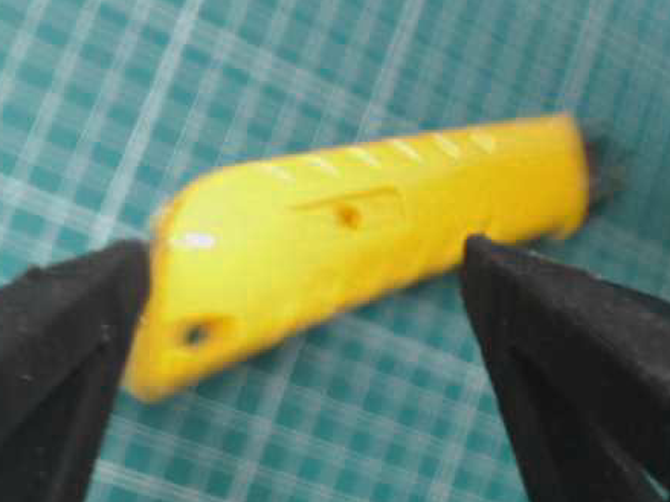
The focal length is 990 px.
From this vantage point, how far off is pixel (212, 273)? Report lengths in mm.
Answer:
approximately 185 millimeters
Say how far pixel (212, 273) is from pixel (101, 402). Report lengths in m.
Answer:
approximately 0.060 meters
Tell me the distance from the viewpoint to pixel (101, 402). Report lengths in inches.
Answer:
approximately 5.0 inches
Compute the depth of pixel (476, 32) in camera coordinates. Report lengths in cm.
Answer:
approximately 24.5 centimeters
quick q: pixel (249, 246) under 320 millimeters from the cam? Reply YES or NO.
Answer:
YES
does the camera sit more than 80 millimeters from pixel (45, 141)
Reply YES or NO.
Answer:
YES
